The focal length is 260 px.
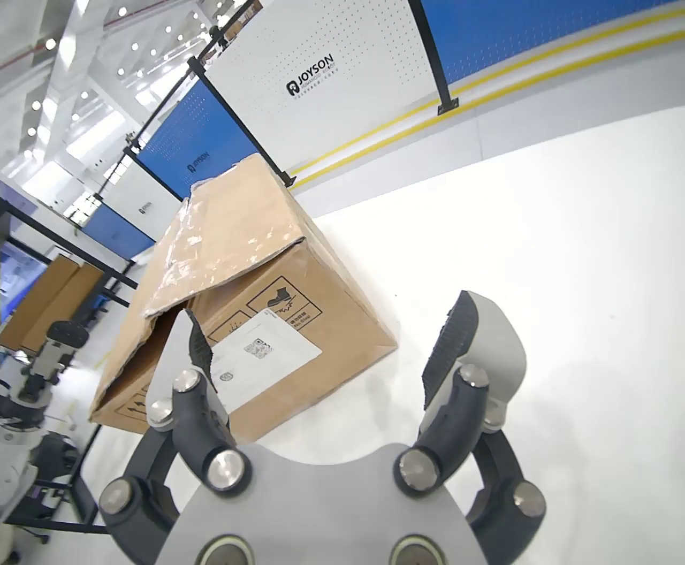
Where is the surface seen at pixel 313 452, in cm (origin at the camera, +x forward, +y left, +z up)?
(26.5, 2.4, -16.3)

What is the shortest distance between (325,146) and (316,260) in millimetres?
2329

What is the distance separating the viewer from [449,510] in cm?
6.4

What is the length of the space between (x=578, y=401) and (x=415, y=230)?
24.0 centimetres

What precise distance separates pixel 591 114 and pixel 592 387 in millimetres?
1518

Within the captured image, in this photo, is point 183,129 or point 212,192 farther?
point 183,129

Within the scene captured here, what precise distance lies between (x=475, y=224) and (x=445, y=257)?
5.4 cm

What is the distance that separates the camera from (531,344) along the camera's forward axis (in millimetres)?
207

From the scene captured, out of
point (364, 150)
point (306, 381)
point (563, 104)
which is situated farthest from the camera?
point (364, 150)

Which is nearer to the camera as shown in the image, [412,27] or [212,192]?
[212,192]

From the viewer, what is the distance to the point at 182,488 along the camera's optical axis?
327mm

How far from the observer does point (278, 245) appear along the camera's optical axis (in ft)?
0.575

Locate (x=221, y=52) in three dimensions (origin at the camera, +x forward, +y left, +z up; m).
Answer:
(1.724, 0.845, 1.755)

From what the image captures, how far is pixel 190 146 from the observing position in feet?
7.679

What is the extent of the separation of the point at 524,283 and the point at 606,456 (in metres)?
0.137

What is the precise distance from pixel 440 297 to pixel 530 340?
88 mm

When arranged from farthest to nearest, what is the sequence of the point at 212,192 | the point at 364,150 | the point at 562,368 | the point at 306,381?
1. the point at 364,150
2. the point at 212,192
3. the point at 306,381
4. the point at 562,368

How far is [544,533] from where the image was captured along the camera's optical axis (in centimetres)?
15.0

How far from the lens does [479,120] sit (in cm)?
140.4

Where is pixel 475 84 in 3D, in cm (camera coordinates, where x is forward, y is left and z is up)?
(157.8, -91.4, 137.4)

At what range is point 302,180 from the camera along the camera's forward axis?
2320mm

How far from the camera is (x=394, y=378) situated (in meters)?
0.258
